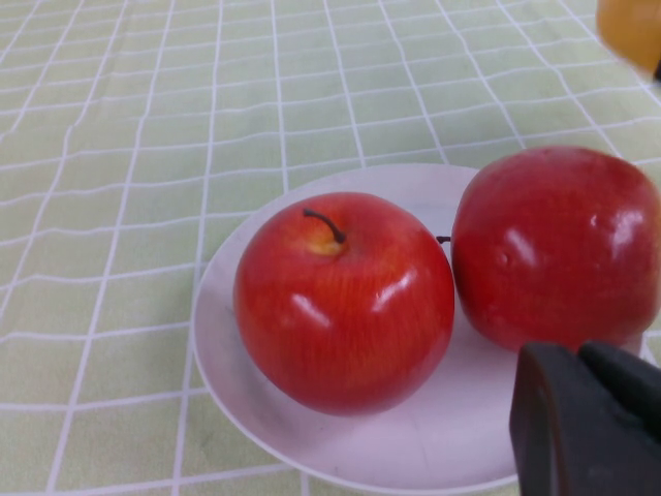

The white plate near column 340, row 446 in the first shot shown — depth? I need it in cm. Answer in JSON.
{"value_cm": 23.6}
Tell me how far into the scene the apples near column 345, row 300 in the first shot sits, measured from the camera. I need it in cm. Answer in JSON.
{"value_cm": 19.9}
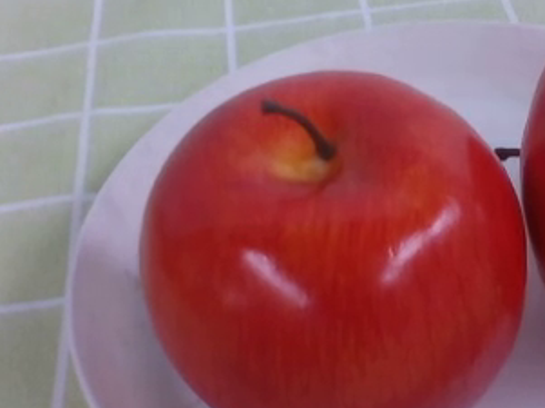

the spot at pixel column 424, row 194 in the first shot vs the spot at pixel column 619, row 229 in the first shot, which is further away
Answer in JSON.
{"value": "spot at pixel column 424, row 194 in the first shot"}
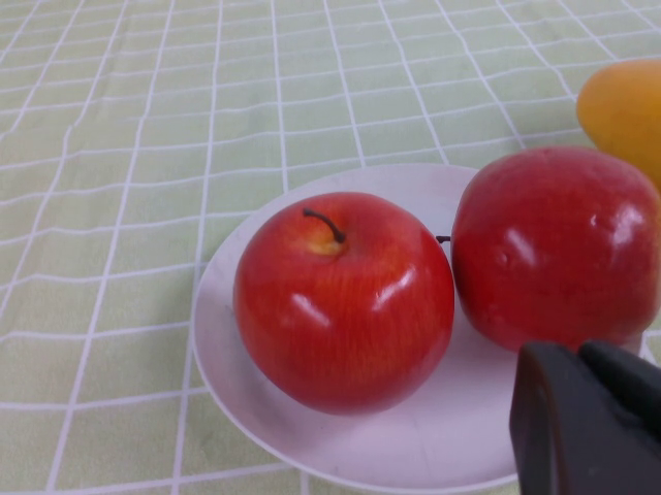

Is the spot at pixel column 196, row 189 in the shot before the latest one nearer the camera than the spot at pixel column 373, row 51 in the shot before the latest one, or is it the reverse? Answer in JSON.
{"value": "spot at pixel column 196, row 189 in the shot before the latest one"}
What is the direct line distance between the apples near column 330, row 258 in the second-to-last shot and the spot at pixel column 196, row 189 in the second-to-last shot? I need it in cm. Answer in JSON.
{"value_cm": 3.2}
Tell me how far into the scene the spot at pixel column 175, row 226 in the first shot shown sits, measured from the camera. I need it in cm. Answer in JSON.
{"value_cm": 34.9}
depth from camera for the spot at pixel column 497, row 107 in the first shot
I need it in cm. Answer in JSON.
{"value_cm": 41.1}
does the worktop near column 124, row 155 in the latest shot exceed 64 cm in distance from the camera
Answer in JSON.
{"value": false}
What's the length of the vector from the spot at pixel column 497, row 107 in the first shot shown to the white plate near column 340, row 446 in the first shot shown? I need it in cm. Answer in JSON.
{"value_cm": 26.6}
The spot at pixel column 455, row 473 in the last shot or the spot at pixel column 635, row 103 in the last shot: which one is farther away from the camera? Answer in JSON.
{"value": "spot at pixel column 635, row 103 in the last shot"}
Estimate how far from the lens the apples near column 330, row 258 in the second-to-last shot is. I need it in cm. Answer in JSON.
{"value_cm": 19.9}
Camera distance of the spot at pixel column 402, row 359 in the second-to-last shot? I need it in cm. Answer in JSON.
{"value_cm": 20.1}
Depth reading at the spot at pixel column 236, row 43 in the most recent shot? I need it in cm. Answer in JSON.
{"value_cm": 52.4}
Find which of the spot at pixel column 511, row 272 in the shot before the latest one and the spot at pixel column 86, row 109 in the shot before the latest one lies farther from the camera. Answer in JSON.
{"value": "spot at pixel column 86, row 109 in the shot before the latest one"}
